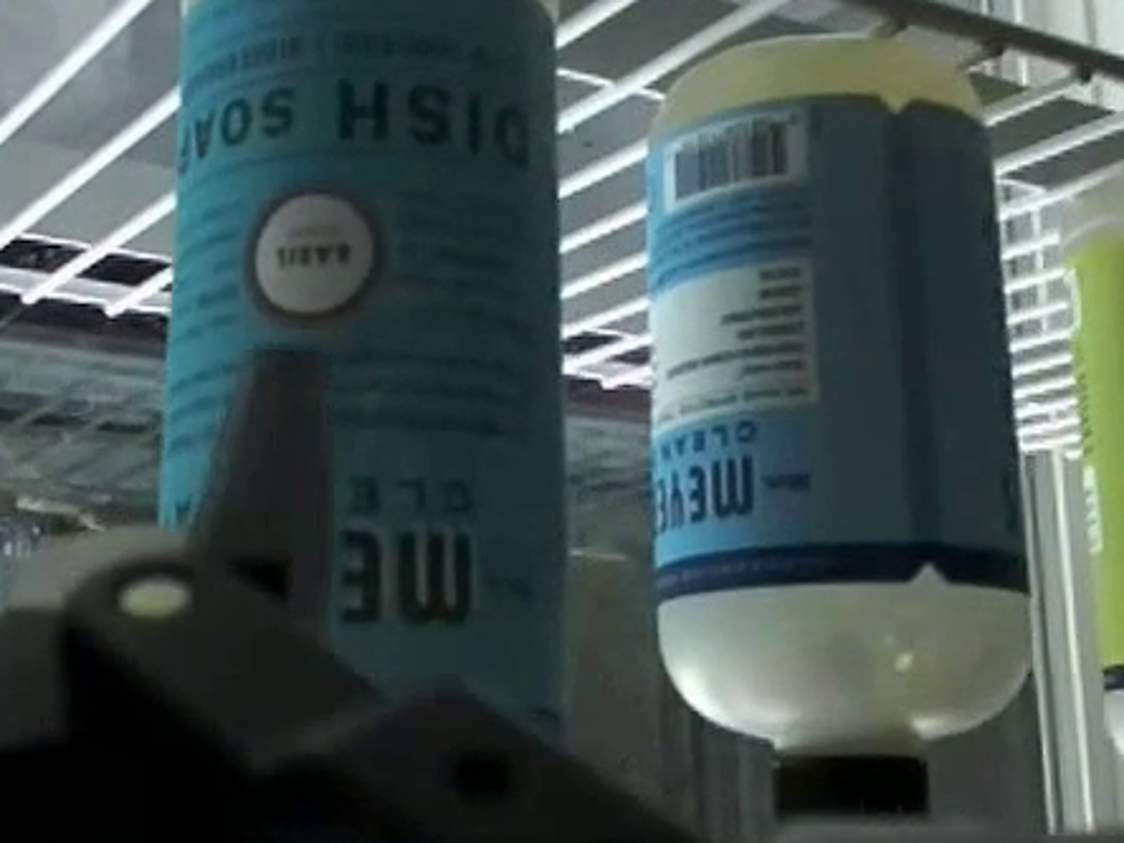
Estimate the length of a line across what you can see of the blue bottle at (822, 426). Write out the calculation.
Actual size ≈ 6.4 cm
Edge pixels: (651, 435), (1013, 418)
Size in the image = √((1013 - 651)² + (435 - 418)²) = 362 px
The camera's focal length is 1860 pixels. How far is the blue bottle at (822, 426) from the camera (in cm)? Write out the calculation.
Depth = focal length · actual size / size in the image = 1860 · 6.4 / 362 = 32.9 cm
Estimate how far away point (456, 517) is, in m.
0.255
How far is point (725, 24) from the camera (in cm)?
35.6
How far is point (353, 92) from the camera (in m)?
0.272
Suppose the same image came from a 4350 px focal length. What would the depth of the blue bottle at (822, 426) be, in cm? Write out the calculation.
Depth = focal length · actual size / size in the image = 4350 · 6.4 / 362 = 76.9 cm
